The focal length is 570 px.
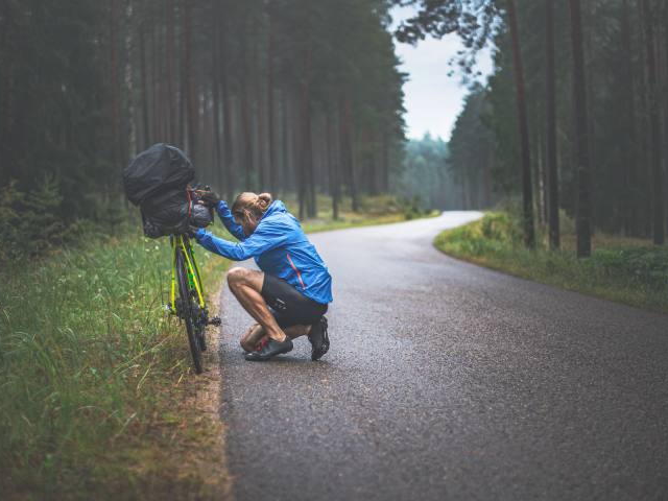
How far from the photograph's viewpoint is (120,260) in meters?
10.4

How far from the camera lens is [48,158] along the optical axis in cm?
1640

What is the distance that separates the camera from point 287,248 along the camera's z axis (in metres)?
5.54

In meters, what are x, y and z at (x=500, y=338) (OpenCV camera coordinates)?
(2.00, 1.06, 6.91)

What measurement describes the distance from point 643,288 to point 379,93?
44814 millimetres

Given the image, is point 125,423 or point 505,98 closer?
point 125,423

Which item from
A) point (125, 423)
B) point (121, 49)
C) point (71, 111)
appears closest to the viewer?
point (125, 423)

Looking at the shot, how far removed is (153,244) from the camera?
498 inches

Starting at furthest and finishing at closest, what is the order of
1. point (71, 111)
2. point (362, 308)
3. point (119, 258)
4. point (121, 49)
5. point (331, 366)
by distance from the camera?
point (121, 49)
point (71, 111)
point (119, 258)
point (362, 308)
point (331, 366)

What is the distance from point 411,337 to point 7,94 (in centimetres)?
1408

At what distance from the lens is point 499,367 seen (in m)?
5.65

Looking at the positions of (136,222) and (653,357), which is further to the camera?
(136,222)

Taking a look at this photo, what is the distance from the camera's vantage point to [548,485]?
3.25 meters

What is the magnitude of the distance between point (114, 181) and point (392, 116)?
1783 inches

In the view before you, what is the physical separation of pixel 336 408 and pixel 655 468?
2.13 metres

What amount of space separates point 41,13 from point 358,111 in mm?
35505

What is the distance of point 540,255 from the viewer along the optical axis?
1548 cm

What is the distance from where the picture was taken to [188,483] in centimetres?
316

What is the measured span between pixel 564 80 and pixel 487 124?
6.30m

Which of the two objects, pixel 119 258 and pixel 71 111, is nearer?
pixel 119 258

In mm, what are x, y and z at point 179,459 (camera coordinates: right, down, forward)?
(-951, 1283, 3486)

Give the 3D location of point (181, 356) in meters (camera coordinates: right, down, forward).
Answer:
(-1.50, 1.04, 5.57)

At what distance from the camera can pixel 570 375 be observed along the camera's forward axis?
540 cm
